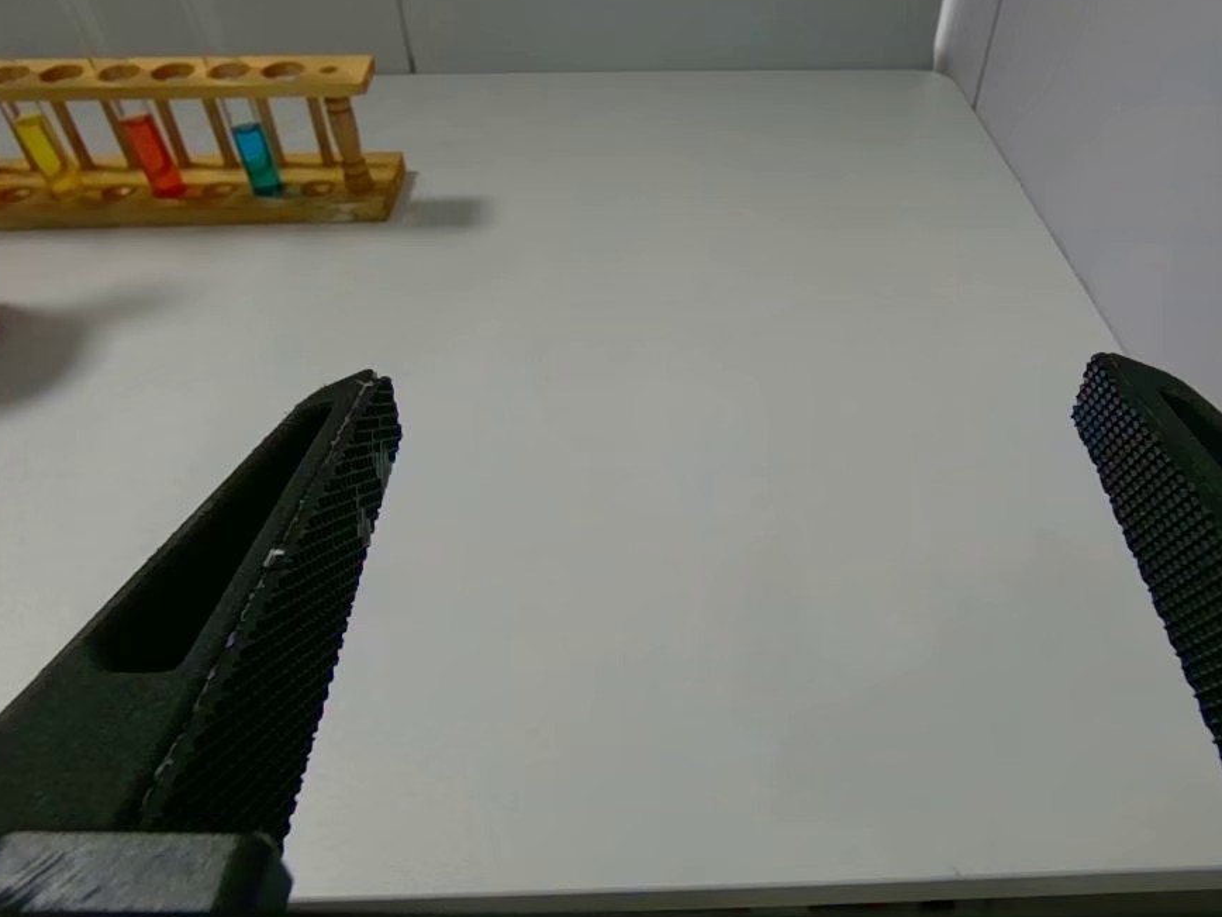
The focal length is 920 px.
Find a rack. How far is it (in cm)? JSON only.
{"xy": [344, 181], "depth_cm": 58.6}
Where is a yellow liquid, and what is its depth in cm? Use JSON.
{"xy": [44, 152], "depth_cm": 57.0}
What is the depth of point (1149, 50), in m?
0.48
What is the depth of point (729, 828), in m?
0.29
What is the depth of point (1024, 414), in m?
0.45
